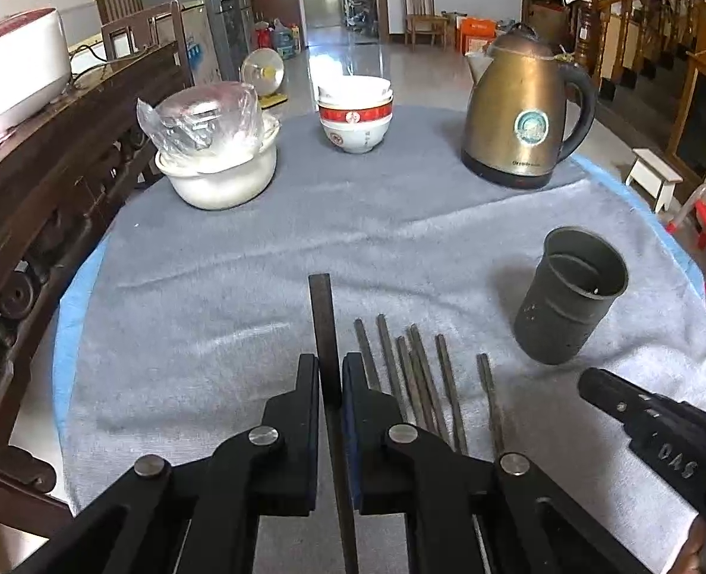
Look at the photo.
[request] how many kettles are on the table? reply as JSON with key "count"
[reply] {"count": 1}
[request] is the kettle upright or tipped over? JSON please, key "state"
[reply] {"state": "upright"}
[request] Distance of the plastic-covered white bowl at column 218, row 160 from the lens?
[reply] ~41.1 cm.
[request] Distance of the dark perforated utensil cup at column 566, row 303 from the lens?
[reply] ~25.3 cm.
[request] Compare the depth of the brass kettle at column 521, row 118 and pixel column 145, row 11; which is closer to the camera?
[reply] The brass kettle at column 521, row 118.
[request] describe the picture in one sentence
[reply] A gripper holds a dark stick over a cloth-covered table with more sticks, a dark cup, a kettle and some bowls on it, in a room with wooden furniture and stairs.
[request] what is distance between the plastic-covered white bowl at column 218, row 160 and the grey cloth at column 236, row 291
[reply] ~16.9 cm.
